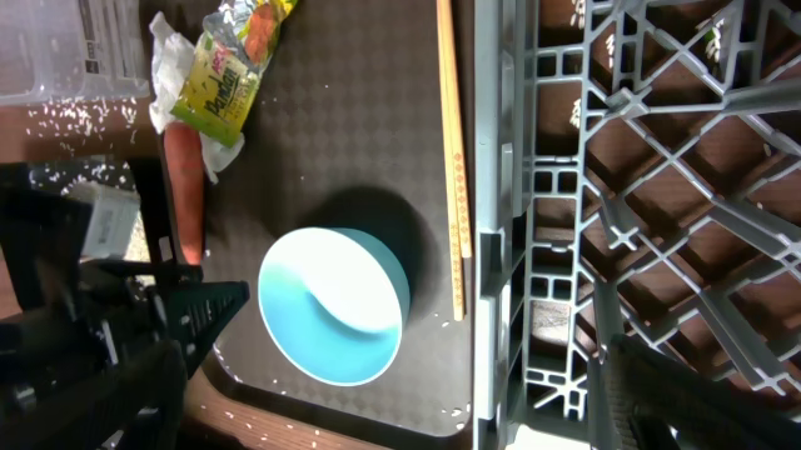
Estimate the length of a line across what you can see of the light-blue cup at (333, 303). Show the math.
Physical size ≈ 12.1 cm
Endpoints: (330, 384), (336, 229)
Size in pixels = √((336 - 330)² + (384 - 229)²) = 155 px
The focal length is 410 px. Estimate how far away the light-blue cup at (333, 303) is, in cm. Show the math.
Distance = focal length × physical size / size in pixels = 410 × 12.1 / 155 = 32.0 cm
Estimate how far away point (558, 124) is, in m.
0.24
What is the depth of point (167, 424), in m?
0.08
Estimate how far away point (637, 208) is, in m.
0.23
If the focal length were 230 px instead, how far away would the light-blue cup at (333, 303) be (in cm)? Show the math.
Distance = focal length × physical size / size in pixels = 230 × 12.1 / 155 = 18.0 cm
